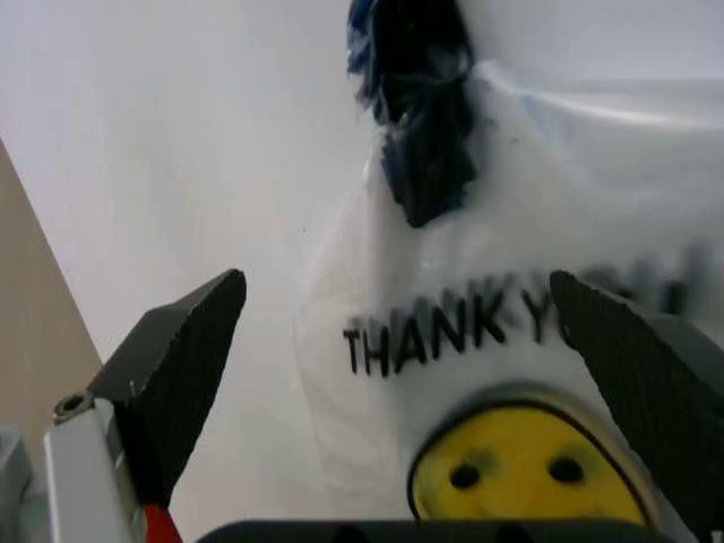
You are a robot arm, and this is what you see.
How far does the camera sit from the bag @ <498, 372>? 20.1 centimetres
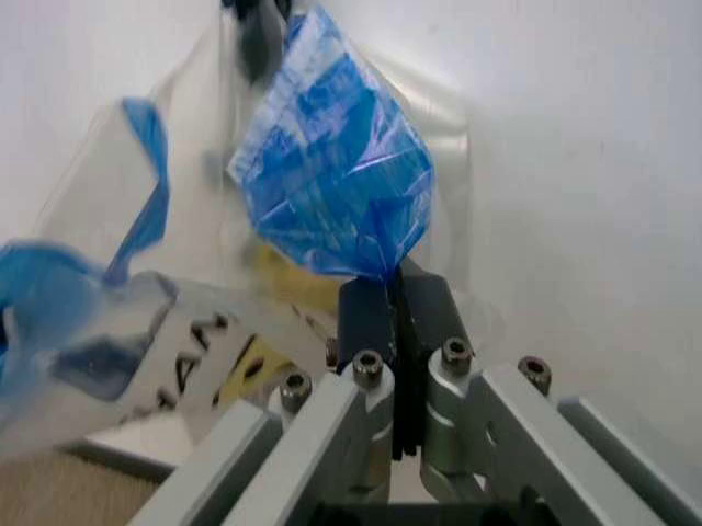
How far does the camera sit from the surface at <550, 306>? 31.3 centimetres
